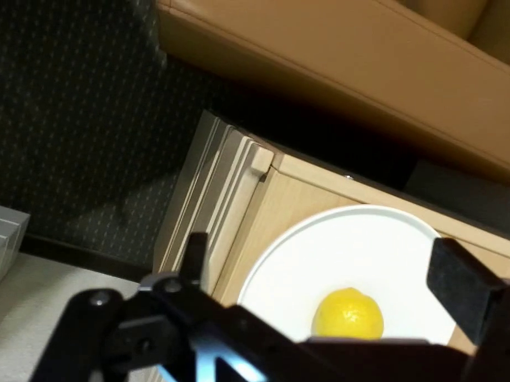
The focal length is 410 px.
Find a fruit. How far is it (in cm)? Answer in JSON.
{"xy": [347, 317], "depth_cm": 43.8}
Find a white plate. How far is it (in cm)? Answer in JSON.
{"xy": [359, 247], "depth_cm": 45.2}
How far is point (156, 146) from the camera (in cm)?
110.3
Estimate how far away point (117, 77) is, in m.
1.037
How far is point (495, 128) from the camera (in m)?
0.462
